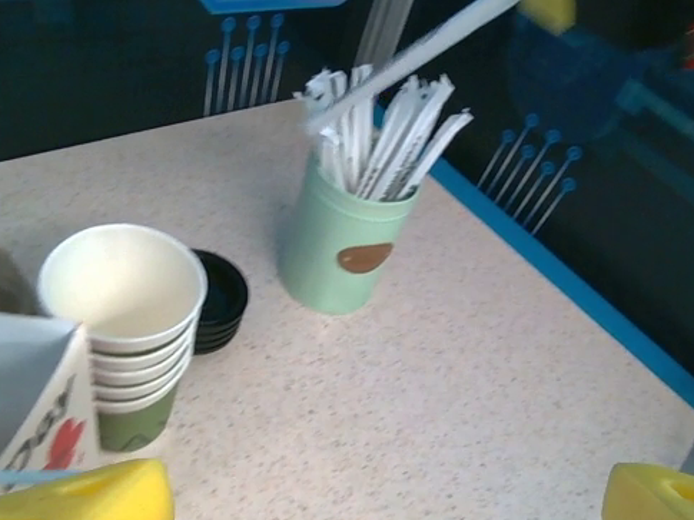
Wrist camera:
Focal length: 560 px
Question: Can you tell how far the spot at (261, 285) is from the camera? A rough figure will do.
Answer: It's roughly 23 in from the lens.

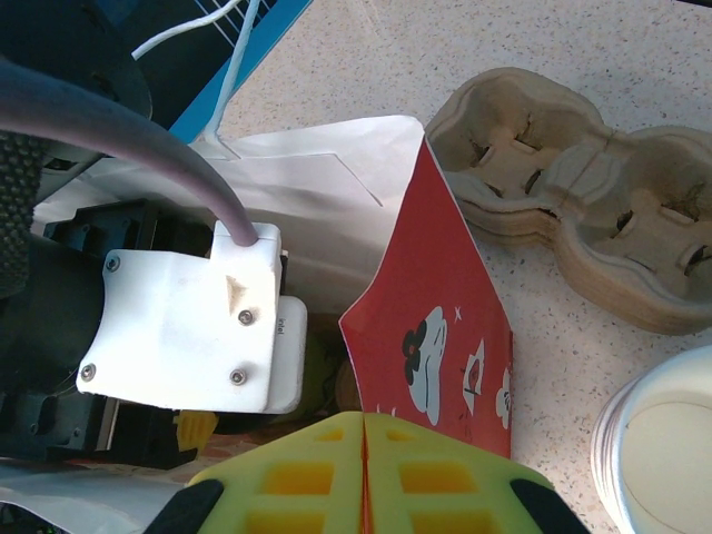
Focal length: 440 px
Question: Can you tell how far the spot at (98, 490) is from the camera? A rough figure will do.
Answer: It's roughly 5 in from the lens.

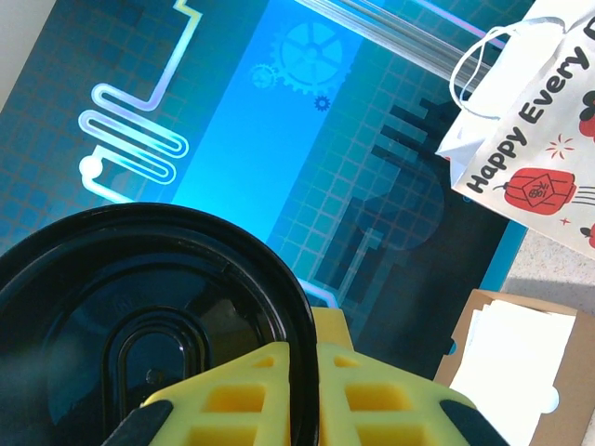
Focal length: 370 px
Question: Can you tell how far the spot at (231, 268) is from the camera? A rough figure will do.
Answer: It's roughly 4 in from the lens.

